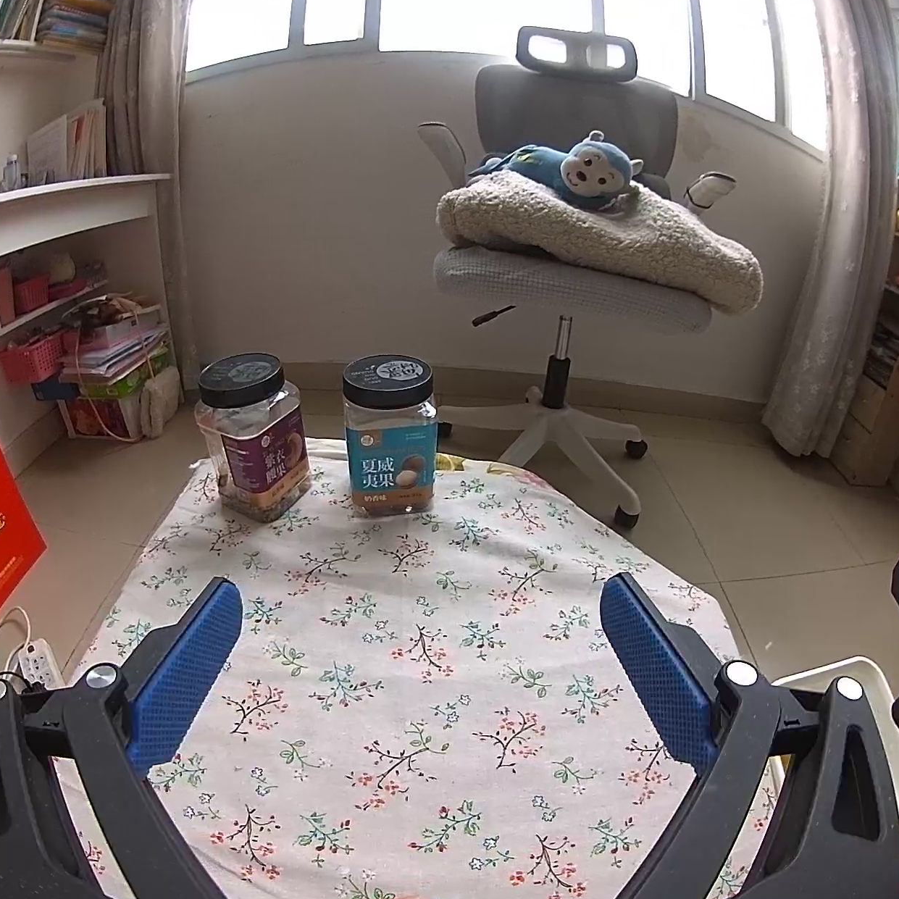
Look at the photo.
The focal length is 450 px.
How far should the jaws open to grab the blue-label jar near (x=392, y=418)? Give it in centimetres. Around 9.1 centimetres.
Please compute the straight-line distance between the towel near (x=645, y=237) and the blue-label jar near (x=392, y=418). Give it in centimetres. Around 47.4 centimetres.
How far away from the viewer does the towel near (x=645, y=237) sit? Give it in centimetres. Around 54.4 centimetres.
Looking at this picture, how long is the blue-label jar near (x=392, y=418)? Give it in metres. Around 0.176 metres.
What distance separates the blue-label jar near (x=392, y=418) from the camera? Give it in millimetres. Around 434 millimetres.
